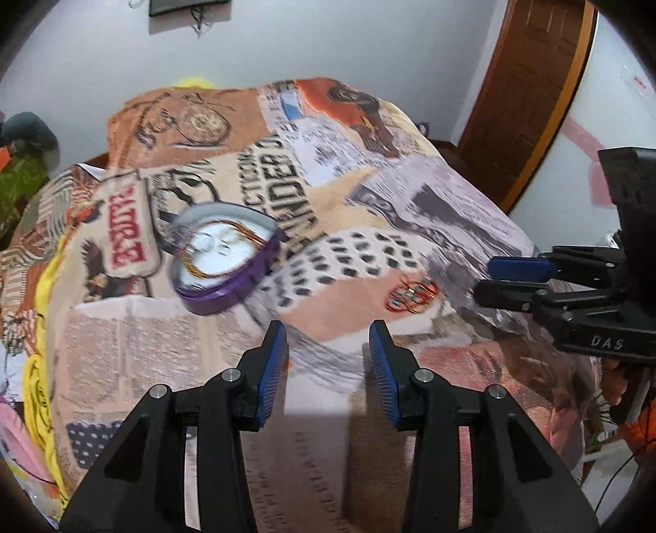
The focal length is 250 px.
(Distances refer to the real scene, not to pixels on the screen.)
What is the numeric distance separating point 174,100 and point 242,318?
1.795 ft

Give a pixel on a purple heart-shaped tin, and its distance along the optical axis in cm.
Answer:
[224,263], 19.1 cm

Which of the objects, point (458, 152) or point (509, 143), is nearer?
point (509, 143)

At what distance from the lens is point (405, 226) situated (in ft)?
0.76

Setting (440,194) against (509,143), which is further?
(509,143)

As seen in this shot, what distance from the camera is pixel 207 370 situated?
5.86 inches

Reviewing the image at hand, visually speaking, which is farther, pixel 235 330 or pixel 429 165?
pixel 429 165

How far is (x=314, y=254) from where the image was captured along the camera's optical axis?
0.636 ft

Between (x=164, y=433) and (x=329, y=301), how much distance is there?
0.419 feet

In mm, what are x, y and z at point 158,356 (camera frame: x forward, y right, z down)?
(145, -125, 68)

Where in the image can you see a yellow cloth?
(41, 369)

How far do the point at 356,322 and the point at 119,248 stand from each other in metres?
0.24

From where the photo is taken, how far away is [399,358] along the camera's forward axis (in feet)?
0.29

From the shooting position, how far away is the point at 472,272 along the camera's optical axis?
19.2 centimetres

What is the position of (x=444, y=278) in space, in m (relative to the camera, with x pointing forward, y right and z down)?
(0.186, 0.092, 0.011)

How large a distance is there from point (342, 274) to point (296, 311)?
44mm

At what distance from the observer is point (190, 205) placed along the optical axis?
0.778 feet

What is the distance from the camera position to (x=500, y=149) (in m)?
1.44

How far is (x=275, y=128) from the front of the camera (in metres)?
0.53

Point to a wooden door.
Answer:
(529,94)
